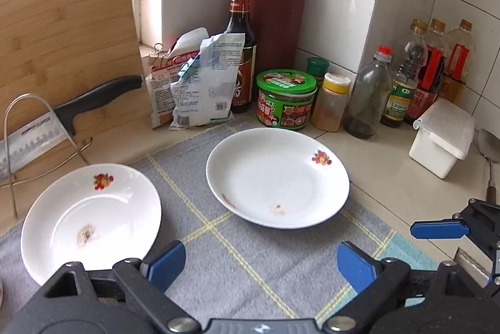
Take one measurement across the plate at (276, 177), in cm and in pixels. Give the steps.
Real size: about 17.7 cm
Edges: (206, 164), (348, 192)
Apparent size = sqrt((348 - 206)^2 + (192 - 164)^2) = 145 px
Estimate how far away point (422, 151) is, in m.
0.423
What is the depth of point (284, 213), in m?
0.324
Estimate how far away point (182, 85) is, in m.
0.395
